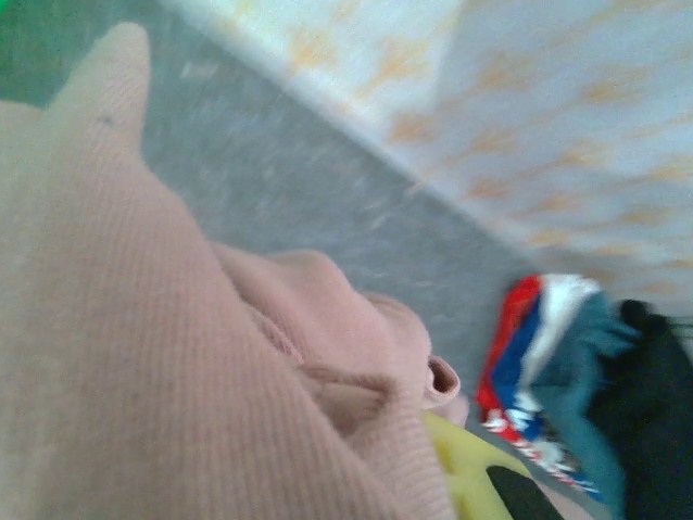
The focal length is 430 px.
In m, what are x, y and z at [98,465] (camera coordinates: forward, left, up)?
(0.071, 0.042, -0.035)

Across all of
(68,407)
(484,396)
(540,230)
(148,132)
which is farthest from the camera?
(540,230)

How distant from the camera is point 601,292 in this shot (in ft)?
1.90

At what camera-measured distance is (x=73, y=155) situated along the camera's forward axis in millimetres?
121

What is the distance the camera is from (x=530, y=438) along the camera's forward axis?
0.52 meters

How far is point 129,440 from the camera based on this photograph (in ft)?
0.24

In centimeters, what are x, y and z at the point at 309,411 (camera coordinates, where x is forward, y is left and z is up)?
(7.9, 0.7, -2.8)

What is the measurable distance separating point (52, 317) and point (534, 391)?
0.52 metres

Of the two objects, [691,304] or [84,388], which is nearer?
[84,388]

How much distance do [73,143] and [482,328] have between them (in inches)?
20.82

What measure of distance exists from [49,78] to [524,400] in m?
0.57

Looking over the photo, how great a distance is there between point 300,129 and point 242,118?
63 mm

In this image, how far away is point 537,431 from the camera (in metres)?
0.53

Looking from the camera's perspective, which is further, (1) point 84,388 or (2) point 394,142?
(2) point 394,142

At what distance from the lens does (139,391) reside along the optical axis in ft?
0.25

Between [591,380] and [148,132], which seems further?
[591,380]

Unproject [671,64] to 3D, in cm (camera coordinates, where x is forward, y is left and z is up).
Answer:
(34.7, -26.3, 15.8)

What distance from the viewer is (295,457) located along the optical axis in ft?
0.24

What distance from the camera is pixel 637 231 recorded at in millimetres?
562

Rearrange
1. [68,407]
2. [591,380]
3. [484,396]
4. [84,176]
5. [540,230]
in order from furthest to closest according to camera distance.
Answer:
[540,230] → [484,396] → [591,380] → [84,176] → [68,407]

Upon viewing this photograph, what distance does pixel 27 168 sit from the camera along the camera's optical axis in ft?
0.39

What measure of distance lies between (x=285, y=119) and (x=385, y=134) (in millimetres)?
129

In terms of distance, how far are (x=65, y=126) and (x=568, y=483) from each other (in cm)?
73.7
